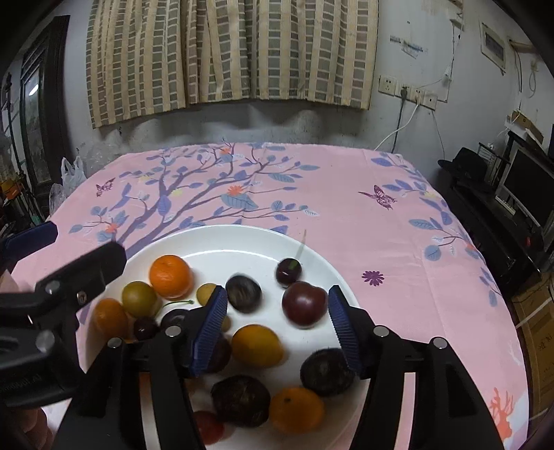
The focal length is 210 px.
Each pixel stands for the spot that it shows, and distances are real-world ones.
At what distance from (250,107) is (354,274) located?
35.17 inches

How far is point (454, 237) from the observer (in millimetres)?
264

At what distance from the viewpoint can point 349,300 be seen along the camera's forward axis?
17.7 cm

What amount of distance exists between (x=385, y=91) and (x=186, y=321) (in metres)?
1.094

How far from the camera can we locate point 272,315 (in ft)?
0.633

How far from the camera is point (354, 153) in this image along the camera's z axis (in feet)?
1.592

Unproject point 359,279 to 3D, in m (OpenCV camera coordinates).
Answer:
(0.092, 0.049, 0.227)

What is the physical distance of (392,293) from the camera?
0.683 ft

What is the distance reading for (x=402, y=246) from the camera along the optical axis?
261 millimetres

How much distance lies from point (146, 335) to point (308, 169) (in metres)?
0.400

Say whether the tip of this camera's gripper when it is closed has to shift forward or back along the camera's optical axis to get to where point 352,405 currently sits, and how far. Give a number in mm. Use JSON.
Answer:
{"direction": "back", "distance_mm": 19}

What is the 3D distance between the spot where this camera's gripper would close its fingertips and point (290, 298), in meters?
0.046

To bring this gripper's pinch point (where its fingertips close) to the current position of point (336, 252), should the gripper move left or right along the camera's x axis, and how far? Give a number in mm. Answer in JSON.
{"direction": "right", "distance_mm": 71}

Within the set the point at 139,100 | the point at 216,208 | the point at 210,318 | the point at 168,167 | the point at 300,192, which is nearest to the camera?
the point at 210,318

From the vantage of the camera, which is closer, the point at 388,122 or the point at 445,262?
the point at 445,262

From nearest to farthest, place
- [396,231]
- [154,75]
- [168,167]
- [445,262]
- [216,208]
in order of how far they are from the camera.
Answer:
[445,262]
[396,231]
[216,208]
[168,167]
[154,75]

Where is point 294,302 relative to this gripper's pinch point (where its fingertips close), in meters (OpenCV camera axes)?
(0.012, 0.018, 0.040)

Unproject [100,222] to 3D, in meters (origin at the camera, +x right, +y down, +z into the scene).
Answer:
(-0.329, -0.025, 0.291)

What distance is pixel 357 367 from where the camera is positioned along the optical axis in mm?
66

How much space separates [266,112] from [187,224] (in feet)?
2.563

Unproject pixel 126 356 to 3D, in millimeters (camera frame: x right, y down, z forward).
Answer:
(-58, 46, 56)

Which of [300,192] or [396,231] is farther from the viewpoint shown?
[300,192]

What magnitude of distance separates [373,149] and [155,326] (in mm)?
1087

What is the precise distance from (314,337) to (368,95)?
0.857 metres

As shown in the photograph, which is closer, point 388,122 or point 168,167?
point 168,167

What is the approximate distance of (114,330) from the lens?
0.127 meters

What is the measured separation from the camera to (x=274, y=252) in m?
0.232
